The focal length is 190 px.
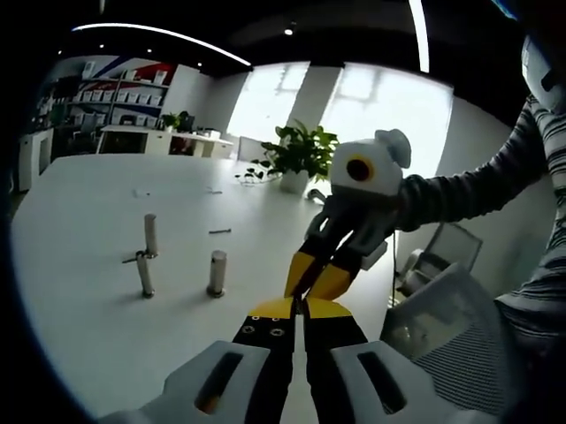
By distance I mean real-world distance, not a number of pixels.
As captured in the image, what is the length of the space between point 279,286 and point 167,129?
10.706ft

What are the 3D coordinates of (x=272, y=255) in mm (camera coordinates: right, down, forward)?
(-44, 79, 363)

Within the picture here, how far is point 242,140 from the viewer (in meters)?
1.626

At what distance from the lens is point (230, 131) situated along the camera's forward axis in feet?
12.765

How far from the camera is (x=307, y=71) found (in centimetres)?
257.2

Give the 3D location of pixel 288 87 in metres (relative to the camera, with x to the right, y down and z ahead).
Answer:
(-0.120, -2.452, 2.991)

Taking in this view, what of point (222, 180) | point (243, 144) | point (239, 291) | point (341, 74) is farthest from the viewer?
point (341, 74)

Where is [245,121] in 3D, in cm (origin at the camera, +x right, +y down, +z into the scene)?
(-108.2, -206.1, 362.9)

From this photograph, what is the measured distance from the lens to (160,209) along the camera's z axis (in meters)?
0.350

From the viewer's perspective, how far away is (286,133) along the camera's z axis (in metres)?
0.841

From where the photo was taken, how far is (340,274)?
0.462 ft

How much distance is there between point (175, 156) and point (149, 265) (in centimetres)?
88.5

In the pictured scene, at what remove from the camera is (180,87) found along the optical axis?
3.391 m

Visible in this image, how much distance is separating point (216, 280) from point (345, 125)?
110.04 inches

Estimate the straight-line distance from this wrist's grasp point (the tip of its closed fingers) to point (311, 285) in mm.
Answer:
32

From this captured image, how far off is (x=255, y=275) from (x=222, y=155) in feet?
10.849

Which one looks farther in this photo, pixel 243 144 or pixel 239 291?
pixel 243 144

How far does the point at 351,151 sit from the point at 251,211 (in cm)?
40.9

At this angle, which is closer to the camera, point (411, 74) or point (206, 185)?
point (206, 185)

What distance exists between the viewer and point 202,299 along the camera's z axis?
203 mm

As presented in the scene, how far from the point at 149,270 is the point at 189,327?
4.22 inches

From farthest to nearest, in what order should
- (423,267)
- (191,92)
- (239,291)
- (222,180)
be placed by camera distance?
(191,92), (423,267), (222,180), (239,291)

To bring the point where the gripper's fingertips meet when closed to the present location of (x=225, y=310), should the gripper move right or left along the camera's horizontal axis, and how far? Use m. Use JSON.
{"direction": "left", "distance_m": 0.091}

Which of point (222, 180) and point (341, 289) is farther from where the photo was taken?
point (222, 180)

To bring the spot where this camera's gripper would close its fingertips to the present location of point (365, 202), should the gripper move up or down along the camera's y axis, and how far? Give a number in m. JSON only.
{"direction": "up", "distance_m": 0.072}

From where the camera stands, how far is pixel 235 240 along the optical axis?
363mm

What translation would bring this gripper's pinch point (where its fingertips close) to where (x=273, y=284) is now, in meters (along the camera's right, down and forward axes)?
(-0.037, 0.052, 0.168)
